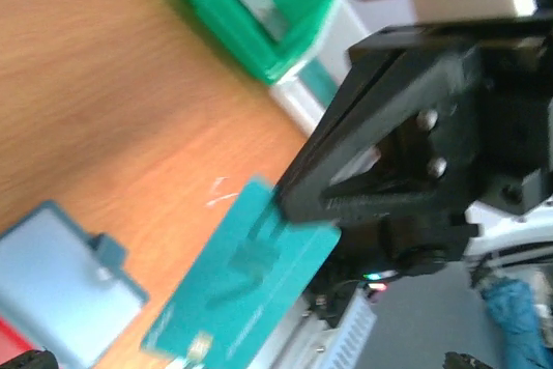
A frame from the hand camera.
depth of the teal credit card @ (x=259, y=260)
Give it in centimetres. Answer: Around 17.0 centimetres.
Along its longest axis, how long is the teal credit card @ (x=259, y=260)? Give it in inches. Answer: It comes to about 2.9 inches.
